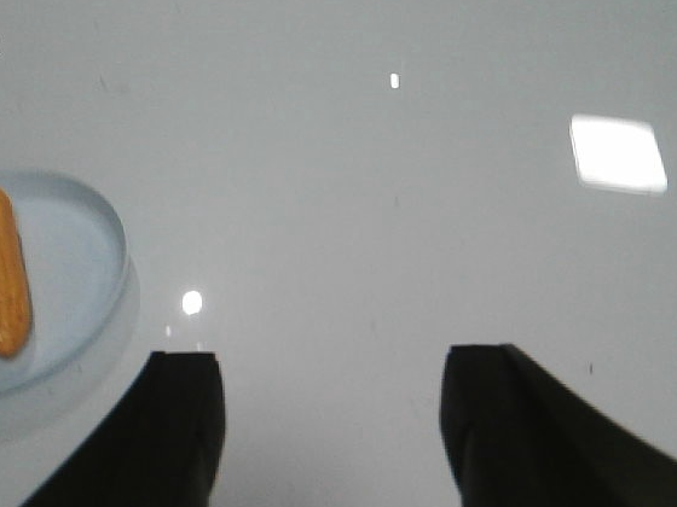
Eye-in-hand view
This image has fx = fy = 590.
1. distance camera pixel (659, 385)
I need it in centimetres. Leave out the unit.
41.1
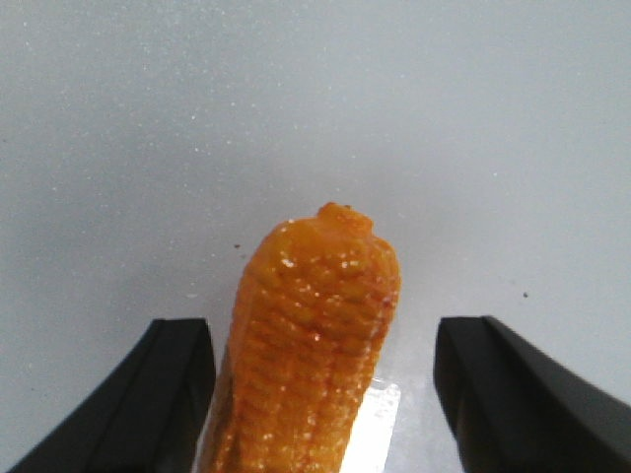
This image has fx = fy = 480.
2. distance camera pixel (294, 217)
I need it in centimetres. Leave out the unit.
16.8
